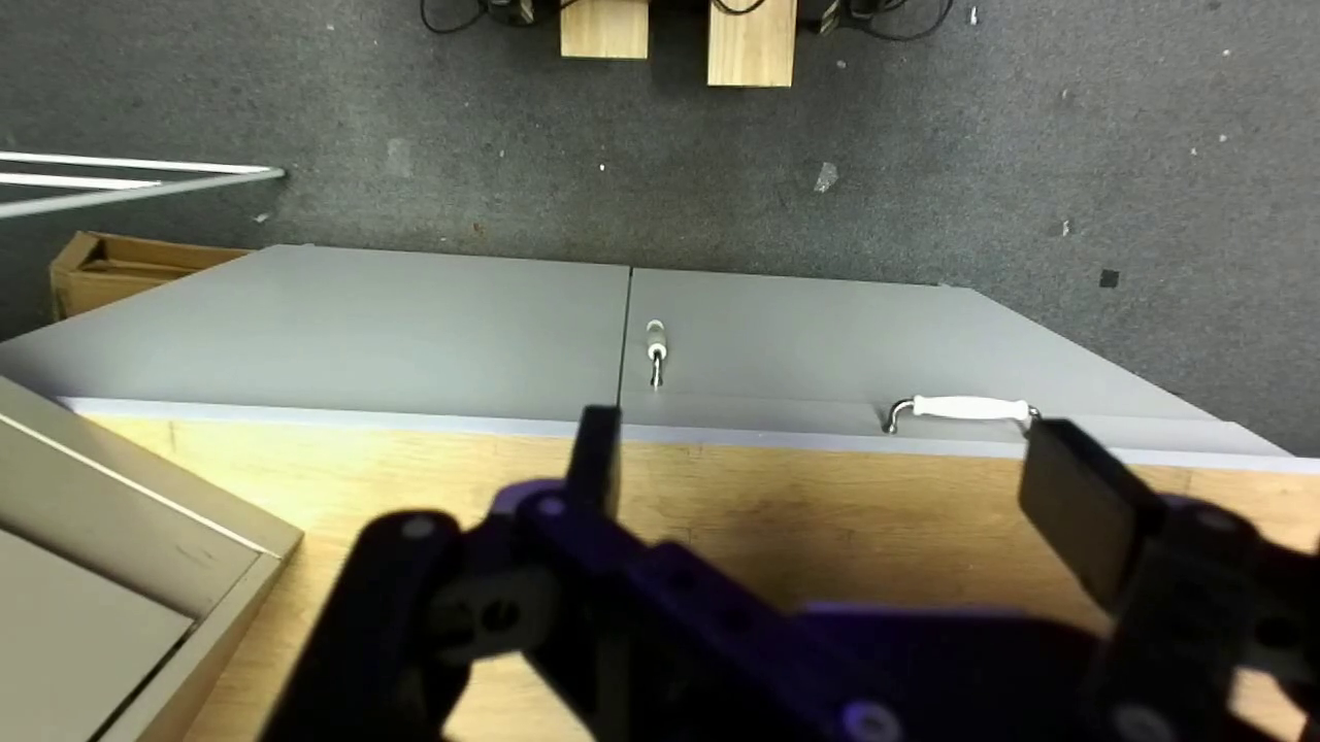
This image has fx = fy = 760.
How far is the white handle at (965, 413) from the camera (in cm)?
67.4
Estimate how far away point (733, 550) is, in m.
0.612
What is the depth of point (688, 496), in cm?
59.7
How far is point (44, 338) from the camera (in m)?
0.749
